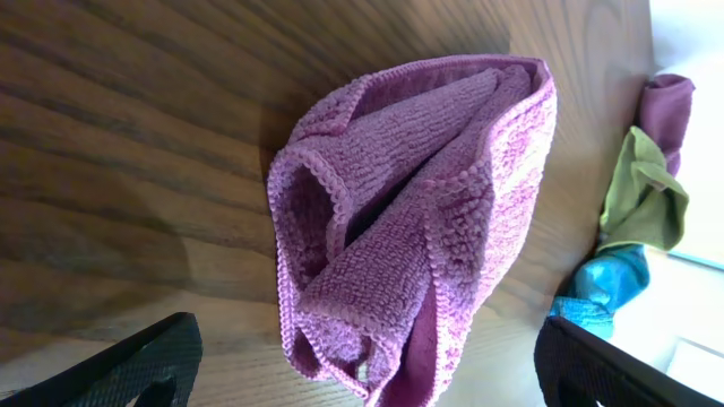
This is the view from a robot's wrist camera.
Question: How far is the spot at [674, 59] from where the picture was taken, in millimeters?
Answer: 479 millimeters from the camera.

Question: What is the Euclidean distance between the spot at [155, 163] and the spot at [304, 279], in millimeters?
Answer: It's about 55 millimeters.

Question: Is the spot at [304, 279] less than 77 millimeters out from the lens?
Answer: no

